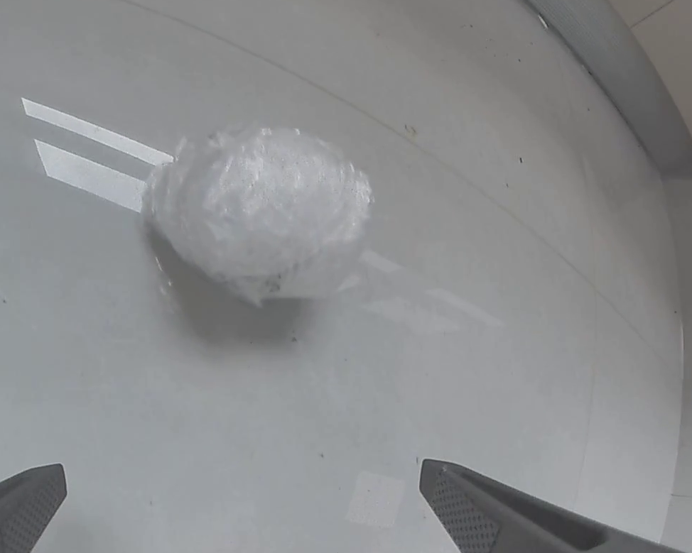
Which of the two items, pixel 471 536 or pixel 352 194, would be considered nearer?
pixel 471 536

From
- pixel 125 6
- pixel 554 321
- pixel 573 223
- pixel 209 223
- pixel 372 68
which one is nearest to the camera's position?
pixel 209 223

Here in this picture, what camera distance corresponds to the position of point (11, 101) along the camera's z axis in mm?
111

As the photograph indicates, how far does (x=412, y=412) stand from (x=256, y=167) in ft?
0.50

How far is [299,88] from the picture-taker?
202 mm

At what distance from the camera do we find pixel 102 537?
0.336 feet

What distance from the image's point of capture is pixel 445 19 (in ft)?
1.08

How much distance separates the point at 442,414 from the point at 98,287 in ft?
0.64

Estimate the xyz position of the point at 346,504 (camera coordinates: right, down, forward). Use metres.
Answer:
(0.005, 0.111, 0.166)

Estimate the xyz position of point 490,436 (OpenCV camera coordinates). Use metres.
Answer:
(0.099, 0.102, 0.233)

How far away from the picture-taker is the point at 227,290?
15.3cm

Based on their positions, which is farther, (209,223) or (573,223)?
(573,223)

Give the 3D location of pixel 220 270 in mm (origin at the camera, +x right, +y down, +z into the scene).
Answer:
(-41, -2, 116)

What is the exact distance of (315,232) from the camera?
0.12 metres

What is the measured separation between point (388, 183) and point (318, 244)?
116 mm

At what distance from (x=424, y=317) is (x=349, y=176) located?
11.3cm

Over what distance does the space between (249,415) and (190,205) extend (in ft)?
0.30

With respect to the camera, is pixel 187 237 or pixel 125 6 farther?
pixel 125 6

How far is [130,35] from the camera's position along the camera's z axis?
0.15 m

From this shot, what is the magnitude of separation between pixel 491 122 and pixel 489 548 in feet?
1.06

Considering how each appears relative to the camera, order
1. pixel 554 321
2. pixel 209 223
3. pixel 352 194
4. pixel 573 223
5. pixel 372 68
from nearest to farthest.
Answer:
pixel 209 223, pixel 352 194, pixel 372 68, pixel 554 321, pixel 573 223

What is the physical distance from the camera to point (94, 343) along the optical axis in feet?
0.39

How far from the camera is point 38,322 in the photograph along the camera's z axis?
0.11m
